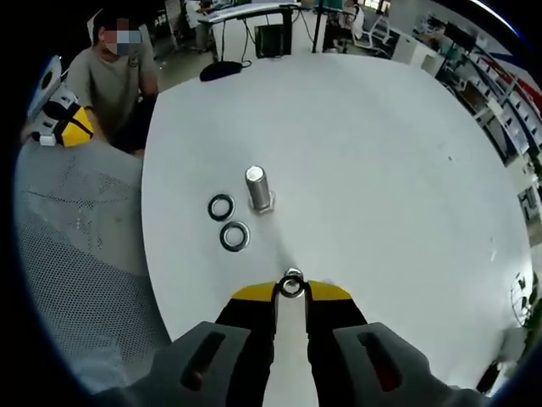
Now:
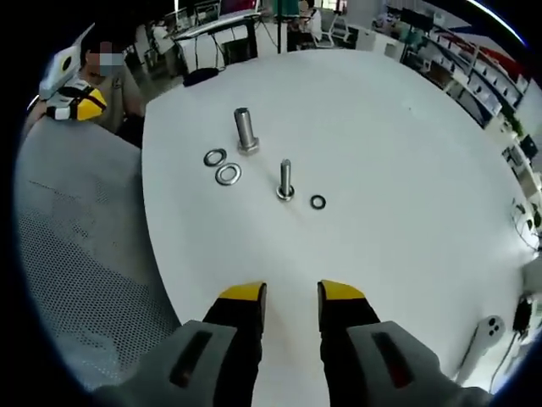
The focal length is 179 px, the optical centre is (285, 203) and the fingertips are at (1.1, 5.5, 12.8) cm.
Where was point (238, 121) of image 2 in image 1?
[251, 185]
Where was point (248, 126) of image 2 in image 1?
[264, 189]
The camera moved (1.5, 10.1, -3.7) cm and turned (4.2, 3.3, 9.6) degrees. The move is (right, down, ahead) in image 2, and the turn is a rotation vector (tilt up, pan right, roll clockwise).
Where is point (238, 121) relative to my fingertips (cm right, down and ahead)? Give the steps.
Match in image 1: (251, 185)
Lens distortion: too large to triangulate
Depth by eye ≈ 19.6 cm
Right of the camera ≈ -5.7 cm
Down from the camera ≈ -9.9 cm
From the fingertips = (right, down, depth) - fingertips = (-5.7, -9.9, 19.6) - (1.1, 5.5, 12.8) = (-6.8, -15.4, 6.8) cm
Between the fingers? no
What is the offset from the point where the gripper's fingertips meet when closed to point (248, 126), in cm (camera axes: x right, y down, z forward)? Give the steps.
Match in image 1: (264, 189)
Lens distortion: too large to triangulate
Depth by eye ≈ 20.6 cm
Right of the camera ≈ -4.6 cm
Down from the camera ≈ -9.5 cm
From the fingertips = (right, down, depth) - fingertips = (-4.6, -9.5, 20.6) - (1.1, 5.5, 12.8) = (-5.7, -15.0, 7.8) cm
Between the fingers? no
